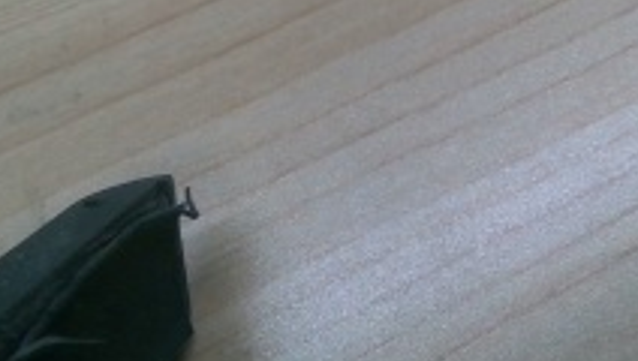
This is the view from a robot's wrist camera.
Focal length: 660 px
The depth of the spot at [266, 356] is 10.2 cm.
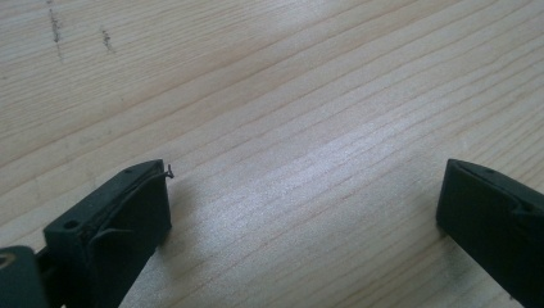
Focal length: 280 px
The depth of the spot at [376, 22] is 13.4 cm.
